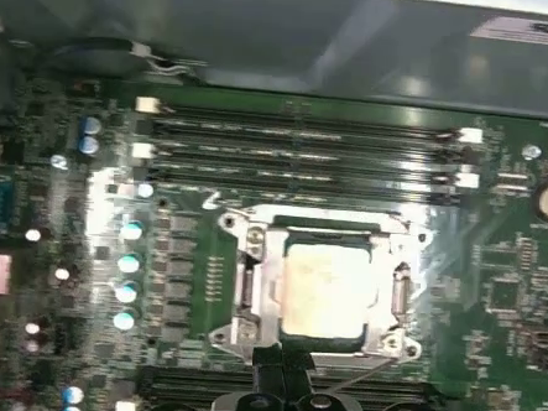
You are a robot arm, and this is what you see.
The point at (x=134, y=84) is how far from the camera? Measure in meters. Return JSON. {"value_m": 0.230}
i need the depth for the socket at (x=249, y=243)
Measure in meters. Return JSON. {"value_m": 0.236}
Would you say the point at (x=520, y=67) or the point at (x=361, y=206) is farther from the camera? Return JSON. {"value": "point at (x=361, y=206)"}
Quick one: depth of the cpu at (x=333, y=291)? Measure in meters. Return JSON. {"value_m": 0.236}
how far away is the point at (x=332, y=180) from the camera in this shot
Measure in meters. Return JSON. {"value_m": 0.240}
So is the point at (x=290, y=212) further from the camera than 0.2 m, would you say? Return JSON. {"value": true}
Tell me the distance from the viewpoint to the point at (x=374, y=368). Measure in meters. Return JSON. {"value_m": 0.247}
